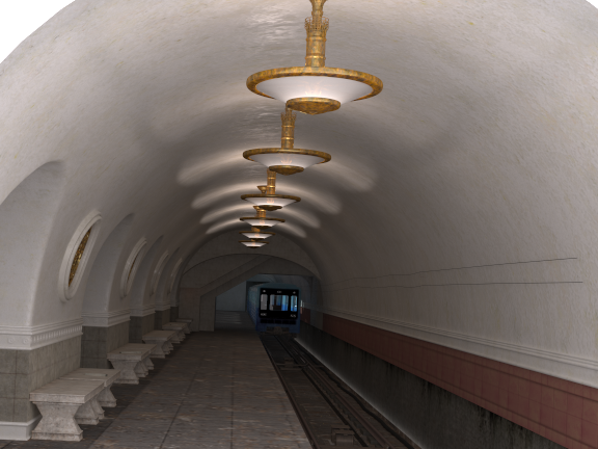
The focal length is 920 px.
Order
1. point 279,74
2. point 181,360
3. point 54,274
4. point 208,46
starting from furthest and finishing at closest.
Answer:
1. point 181,360
2. point 54,274
3. point 208,46
4. point 279,74

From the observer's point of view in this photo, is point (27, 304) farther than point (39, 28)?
Yes

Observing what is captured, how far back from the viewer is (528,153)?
8718mm

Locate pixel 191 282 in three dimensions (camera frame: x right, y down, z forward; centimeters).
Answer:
(-413, 221, 3516)

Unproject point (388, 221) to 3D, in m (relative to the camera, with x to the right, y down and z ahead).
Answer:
(1.60, -0.04, 16.69)

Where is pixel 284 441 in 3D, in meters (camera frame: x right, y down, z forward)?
(-0.16, 2.51, 10.58)

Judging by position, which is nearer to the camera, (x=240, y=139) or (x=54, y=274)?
(x=54, y=274)

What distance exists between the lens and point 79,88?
23.8 feet

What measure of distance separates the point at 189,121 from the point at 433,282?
19.7 ft

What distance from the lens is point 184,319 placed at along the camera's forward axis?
111 feet

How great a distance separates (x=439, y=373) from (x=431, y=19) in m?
8.91

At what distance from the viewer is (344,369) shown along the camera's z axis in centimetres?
2871

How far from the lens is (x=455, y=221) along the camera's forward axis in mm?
12594

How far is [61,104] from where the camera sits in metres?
7.22

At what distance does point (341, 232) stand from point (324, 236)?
130 inches

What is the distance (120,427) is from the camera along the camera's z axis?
1088cm

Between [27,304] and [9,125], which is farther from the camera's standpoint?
[27,304]

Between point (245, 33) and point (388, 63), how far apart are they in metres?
1.51

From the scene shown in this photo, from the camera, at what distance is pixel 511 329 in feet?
37.3

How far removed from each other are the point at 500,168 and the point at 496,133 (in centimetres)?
75

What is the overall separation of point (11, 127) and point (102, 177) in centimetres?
393

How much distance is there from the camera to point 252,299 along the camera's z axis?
5515 cm

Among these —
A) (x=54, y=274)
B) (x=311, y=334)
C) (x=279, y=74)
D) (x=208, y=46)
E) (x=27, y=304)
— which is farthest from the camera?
(x=311, y=334)
